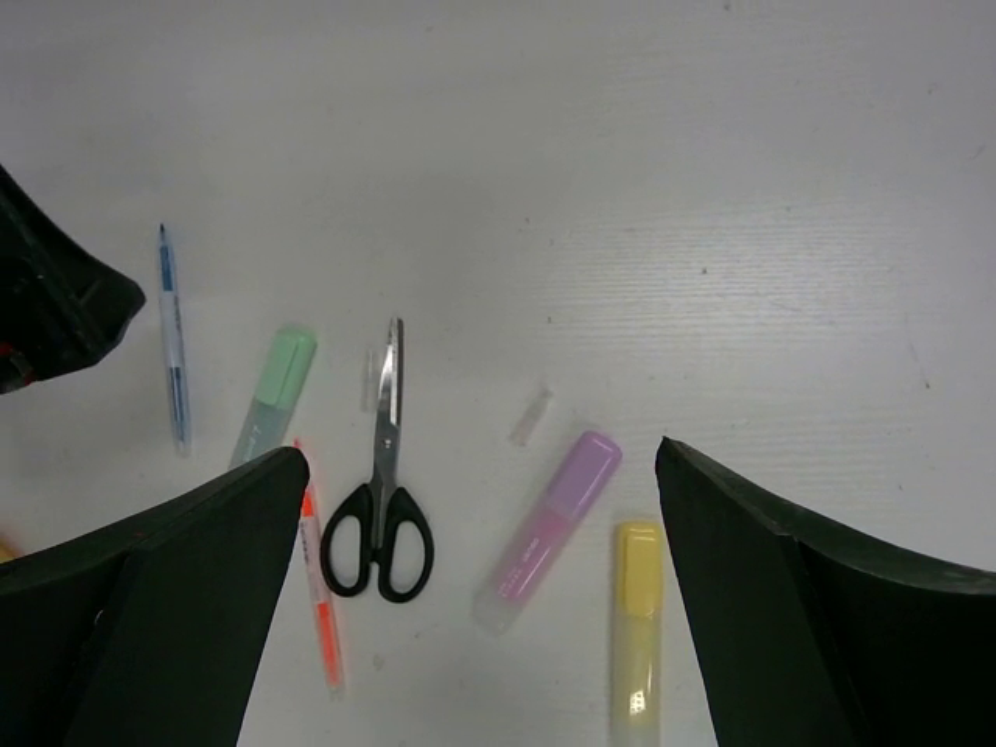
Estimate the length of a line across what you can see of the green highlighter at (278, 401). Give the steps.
Actual size ≈ 2.3 cm
Opposite edges: (255, 393), (295, 407)
Size in the image = sqrt((295 - 255)^2 + (407 - 393)^2) = 42 px
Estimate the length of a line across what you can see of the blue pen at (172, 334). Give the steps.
Actual size ≈ 14.7 cm
Opposite edges: (161, 224), (184, 455)
Size in the image = sqrt((184 - 161)^2 + (455 - 224)^2) = 232 px
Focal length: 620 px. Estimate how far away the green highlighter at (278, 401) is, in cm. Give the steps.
Depth = focal length * actual size / size in the image = 620 * 2.3 / 42 = 34.0 cm
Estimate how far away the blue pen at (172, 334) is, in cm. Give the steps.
Depth = focal length * actual size / size in the image = 620 * 14.7 / 232 = 39.3 cm
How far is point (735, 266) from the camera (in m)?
0.328
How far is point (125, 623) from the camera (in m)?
0.079
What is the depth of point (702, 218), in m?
0.334
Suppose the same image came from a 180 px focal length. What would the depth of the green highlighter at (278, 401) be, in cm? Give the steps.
Depth = focal length * actual size / size in the image = 180 * 2.3 / 42 = 9.9 cm
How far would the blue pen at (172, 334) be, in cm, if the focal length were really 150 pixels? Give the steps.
Depth = focal length * actual size / size in the image = 150 * 14.7 / 232 = 9.5 cm
